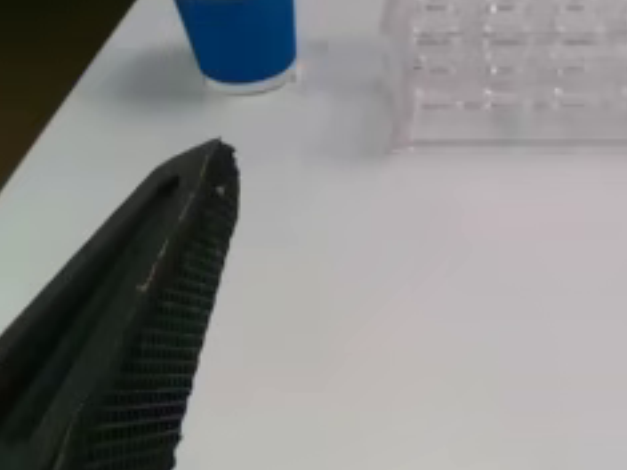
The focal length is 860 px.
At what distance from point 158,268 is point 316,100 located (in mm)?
428

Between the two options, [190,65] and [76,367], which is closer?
[76,367]

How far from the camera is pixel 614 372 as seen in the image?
13.33 inches

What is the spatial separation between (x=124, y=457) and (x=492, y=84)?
0.38 metres

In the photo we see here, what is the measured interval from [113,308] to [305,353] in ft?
0.93

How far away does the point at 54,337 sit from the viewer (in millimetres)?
92

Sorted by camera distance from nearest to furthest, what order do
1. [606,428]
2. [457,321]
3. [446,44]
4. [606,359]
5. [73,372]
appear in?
1. [73,372]
2. [606,428]
3. [606,359]
4. [457,321]
5. [446,44]

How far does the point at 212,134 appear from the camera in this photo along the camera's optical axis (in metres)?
0.51

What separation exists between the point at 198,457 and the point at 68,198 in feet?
0.62

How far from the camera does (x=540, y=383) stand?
0.34 meters

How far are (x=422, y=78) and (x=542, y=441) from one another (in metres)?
0.20

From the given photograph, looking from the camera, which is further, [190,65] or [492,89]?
[190,65]

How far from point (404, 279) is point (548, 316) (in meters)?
0.07

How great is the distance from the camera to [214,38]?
0.50 meters

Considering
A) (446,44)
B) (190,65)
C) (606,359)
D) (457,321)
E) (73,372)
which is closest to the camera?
(73,372)

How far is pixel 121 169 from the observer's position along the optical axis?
491mm

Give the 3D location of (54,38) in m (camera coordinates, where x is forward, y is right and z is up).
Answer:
(2.247, -0.615, 0.481)

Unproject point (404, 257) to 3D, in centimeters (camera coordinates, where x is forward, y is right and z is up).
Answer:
(40.9, 4.4, -1.1)

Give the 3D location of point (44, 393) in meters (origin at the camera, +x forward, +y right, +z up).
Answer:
(0.087, -0.024, -0.015)

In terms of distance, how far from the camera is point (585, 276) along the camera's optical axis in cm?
38.1

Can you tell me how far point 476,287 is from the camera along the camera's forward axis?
38.6 centimetres

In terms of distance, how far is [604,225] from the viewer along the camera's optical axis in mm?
404
